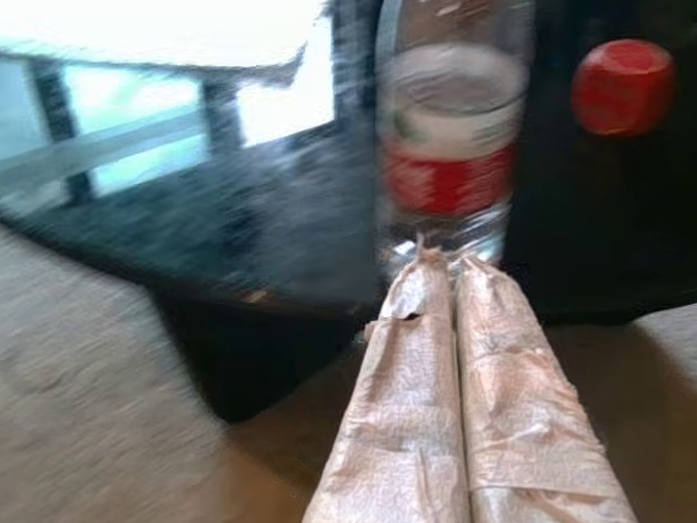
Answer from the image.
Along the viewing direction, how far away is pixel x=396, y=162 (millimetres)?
Approximately 390 mm.
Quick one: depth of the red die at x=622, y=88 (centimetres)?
53.4 cm from the camera.
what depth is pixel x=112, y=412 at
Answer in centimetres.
Around 93.2 cm.
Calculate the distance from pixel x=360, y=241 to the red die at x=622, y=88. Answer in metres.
Close to 0.214 m.
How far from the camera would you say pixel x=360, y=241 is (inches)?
18.7 in.
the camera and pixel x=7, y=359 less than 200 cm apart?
yes
